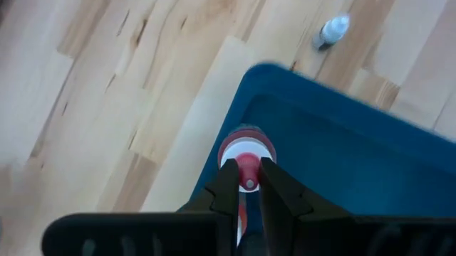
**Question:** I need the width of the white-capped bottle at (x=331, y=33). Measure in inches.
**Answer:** 0.7 inches

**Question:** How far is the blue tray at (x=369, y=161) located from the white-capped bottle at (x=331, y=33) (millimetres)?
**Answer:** 127 millimetres

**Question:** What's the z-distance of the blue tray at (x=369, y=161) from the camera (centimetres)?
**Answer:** 22.4 centimetres

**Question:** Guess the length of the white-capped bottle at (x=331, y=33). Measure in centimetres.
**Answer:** 4.1 centimetres

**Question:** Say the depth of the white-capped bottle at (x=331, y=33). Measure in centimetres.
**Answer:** 18.8 centimetres

